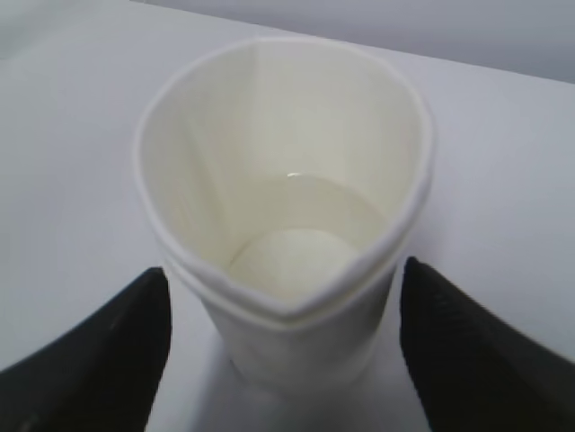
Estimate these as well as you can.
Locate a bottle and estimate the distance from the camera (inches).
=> Not in view.
What's the z-distance of the point at (119, 240) from the camera? In inches, please. No need to be exact.
=> 8
Along the viewing direction, how far away is the cup located at (287, 207)? In inches, please. No need to be exact.
=> 8
